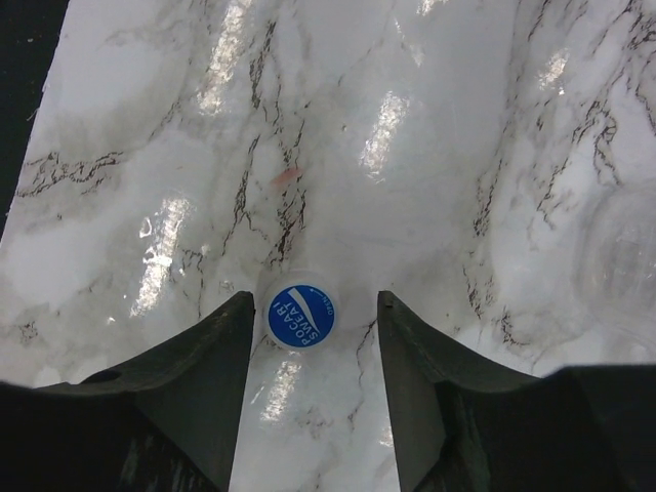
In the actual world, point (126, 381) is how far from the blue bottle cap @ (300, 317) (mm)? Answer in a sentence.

Measured point to point, point (126, 381) and the blue bottle cap @ (300, 317) are 81 mm apart.

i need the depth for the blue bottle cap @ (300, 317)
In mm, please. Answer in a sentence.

From the lens, the blue bottle cap @ (300, 317) is about 149 mm away.

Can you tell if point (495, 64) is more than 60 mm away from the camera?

Yes

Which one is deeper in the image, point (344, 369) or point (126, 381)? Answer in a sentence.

Between point (126, 381) and point (344, 369), the object deeper in the scene is point (344, 369).

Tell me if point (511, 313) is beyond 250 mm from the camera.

No

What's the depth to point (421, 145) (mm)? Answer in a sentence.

The distance between the lens and point (421, 145) is 155 mm.

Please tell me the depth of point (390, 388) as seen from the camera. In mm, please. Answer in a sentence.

In camera coordinates, point (390, 388) has a depth of 116 mm.

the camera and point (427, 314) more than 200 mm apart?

No

